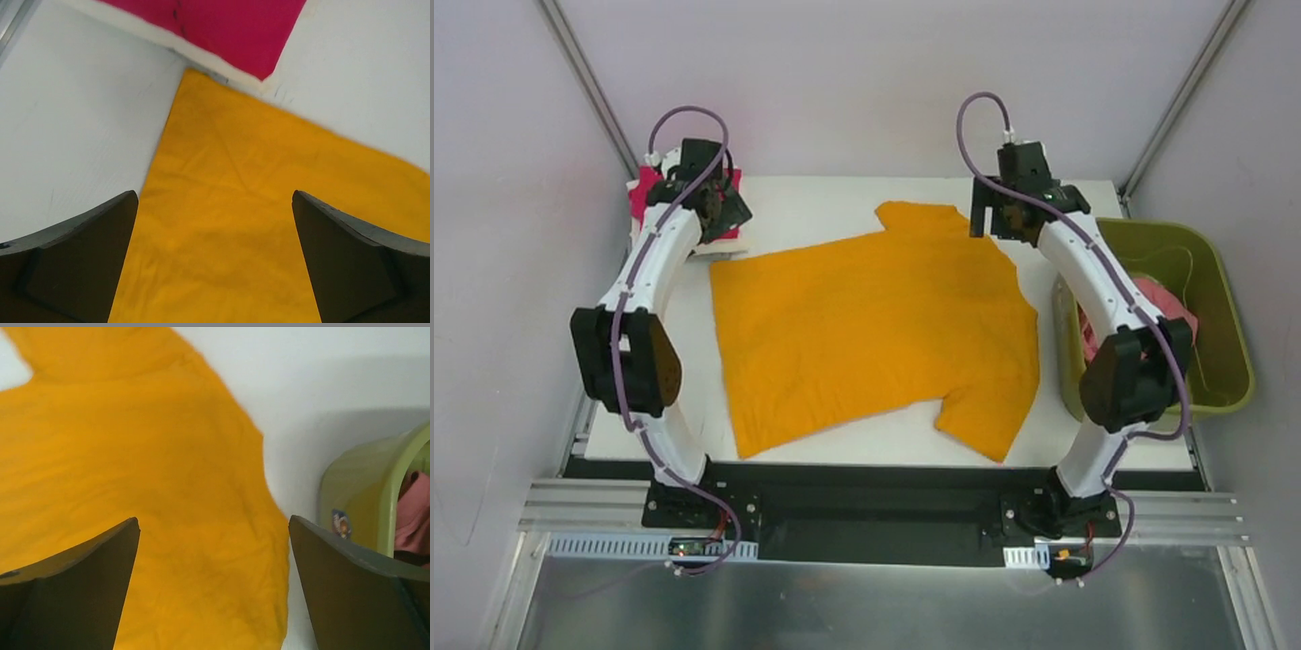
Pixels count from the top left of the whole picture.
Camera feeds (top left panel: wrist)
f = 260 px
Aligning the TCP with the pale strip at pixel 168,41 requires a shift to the left.
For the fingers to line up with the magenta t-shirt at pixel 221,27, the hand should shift 6 mm to the right.
